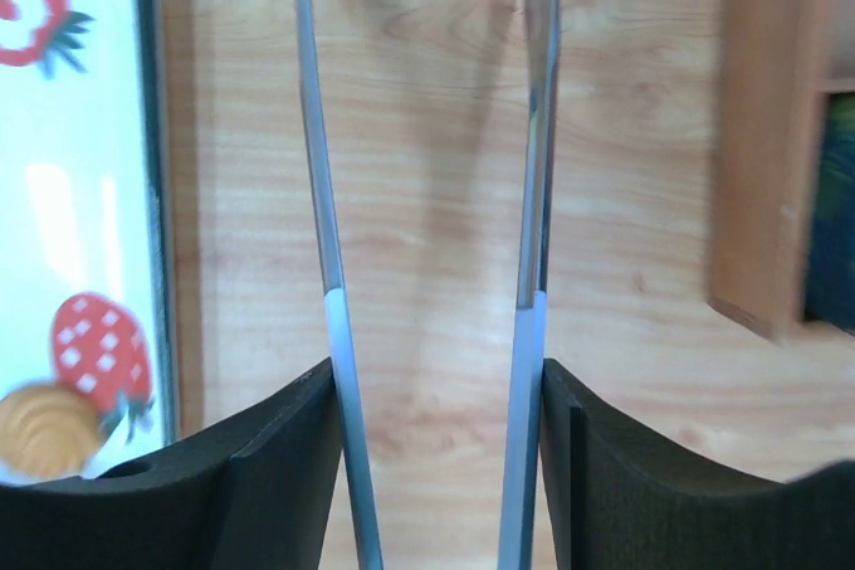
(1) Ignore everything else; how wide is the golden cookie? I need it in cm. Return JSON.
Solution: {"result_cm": 4.0}
